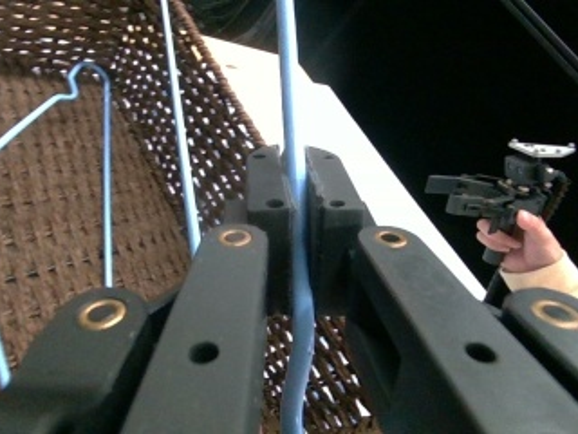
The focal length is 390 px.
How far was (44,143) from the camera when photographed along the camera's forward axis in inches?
11.34

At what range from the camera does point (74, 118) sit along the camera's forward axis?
0.322m

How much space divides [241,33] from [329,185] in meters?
1.773

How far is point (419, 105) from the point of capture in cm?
135.1

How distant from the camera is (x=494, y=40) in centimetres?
119.6

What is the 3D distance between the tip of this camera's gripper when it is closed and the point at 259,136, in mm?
170

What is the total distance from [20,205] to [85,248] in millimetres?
50

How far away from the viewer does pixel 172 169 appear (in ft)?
1.090

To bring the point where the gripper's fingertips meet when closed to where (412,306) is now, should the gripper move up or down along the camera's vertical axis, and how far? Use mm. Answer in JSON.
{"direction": "down", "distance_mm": 18}

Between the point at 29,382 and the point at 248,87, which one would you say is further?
the point at 248,87

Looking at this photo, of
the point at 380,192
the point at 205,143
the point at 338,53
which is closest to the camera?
the point at 205,143

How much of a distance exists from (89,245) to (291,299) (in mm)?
223

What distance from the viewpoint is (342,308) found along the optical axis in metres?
0.093

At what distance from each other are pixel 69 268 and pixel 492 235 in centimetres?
49.6

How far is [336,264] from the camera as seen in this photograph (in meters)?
0.090

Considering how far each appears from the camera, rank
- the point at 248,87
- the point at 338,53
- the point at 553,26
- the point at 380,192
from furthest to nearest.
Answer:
the point at 338,53 → the point at 553,26 → the point at 380,192 → the point at 248,87

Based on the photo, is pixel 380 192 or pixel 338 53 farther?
pixel 338 53

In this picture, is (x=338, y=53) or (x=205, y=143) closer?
(x=205, y=143)

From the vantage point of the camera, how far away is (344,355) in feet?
0.819

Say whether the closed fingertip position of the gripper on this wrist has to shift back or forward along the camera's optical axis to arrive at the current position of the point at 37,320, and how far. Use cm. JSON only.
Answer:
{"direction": "forward", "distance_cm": 11.2}

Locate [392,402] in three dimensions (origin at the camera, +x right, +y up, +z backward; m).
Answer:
(0.017, -0.031, -0.067)

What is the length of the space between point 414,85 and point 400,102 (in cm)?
6.9

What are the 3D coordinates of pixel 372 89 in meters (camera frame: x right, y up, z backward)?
(0.305, 0.465, -1.449)

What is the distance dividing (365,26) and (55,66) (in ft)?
4.367

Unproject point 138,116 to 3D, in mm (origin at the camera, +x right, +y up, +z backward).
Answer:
(-139, 92, -353)

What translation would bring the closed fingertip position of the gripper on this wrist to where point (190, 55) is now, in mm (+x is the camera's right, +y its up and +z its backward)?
(-75, 121, -192)

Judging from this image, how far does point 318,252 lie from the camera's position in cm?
8.9
